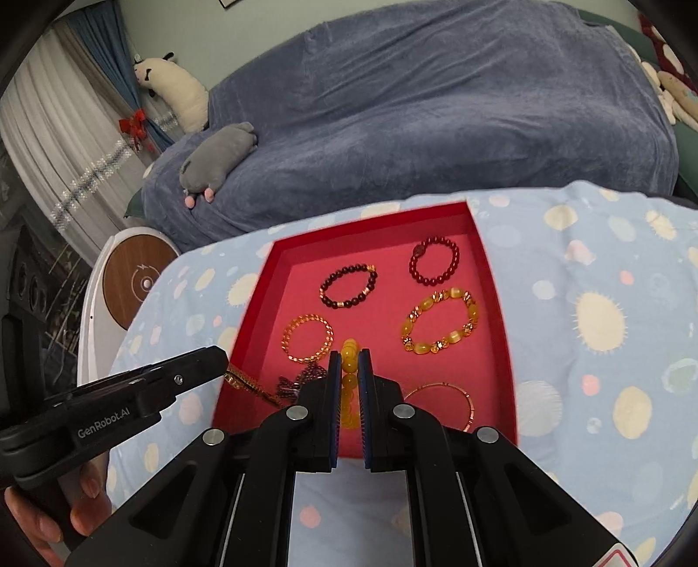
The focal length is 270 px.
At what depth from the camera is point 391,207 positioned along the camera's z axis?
1.226 feet

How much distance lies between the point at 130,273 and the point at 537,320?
128.3cm

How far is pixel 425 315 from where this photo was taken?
0.25m

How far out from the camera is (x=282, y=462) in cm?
5.7

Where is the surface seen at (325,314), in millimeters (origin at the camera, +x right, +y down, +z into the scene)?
(-27, 22, 295)

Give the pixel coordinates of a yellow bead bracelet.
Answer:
(349,384)

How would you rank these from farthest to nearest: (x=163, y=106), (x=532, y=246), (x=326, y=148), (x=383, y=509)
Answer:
1. (x=163, y=106)
2. (x=326, y=148)
3. (x=532, y=246)
4. (x=383, y=509)

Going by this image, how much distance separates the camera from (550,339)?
18.3 centimetres

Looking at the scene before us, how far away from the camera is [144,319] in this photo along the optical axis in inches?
19.00

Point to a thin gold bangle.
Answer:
(454,393)

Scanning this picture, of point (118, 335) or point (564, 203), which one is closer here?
point (564, 203)

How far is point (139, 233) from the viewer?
0.90m

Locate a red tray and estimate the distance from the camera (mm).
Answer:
(493, 307), 194 mm

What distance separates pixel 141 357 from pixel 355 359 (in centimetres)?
50.1

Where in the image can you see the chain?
(249, 384)

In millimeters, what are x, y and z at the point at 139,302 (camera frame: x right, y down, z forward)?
(-898, 35, 898)

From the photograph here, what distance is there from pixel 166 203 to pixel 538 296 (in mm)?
1326

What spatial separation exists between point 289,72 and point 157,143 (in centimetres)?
91.9

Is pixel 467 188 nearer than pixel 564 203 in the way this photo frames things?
No

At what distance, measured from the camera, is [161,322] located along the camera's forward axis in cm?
44.0

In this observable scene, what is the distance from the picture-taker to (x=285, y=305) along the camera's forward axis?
1.065ft
